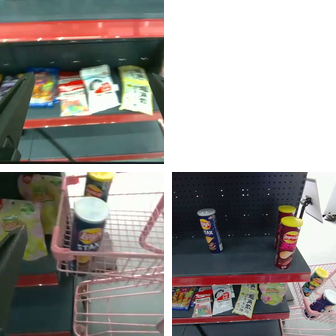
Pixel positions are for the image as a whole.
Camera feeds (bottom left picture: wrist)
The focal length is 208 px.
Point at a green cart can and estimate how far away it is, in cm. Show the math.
Pixel: (98, 181)
Endpoints: (86, 177), (110, 183)
Apparent size = sqrt((110 - 86)^2 + (183 - 177)^2) = 25 px
Actual size ≈ 5.8 cm
Distance = focal length * actual size / apparent size = 208 * 5.8 / 25 = 48.3 cm
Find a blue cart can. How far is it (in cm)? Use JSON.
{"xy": [89, 222], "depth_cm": 38.2}
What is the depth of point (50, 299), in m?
1.011
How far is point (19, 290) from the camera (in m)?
1.041
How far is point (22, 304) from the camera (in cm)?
100.1
